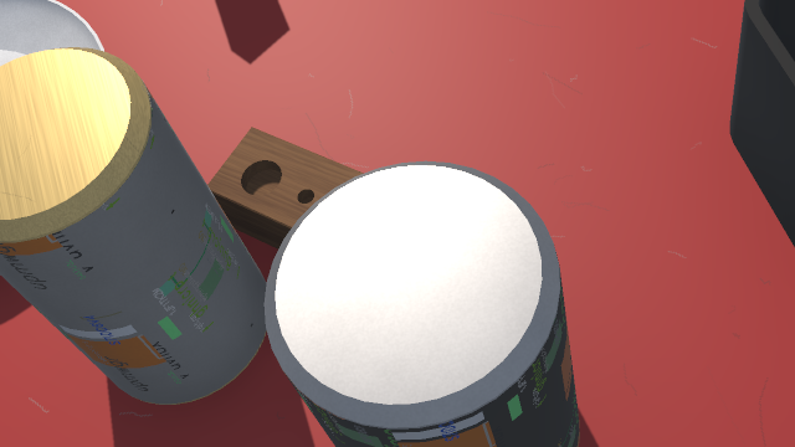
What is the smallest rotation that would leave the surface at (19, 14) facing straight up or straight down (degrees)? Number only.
31
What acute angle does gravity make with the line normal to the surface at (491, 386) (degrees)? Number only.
45
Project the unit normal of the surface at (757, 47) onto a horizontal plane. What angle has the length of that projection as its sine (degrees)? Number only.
90
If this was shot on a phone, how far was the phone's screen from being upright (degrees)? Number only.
56
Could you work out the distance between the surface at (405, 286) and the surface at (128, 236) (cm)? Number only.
9
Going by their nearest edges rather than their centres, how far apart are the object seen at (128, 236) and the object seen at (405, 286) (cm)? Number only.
4
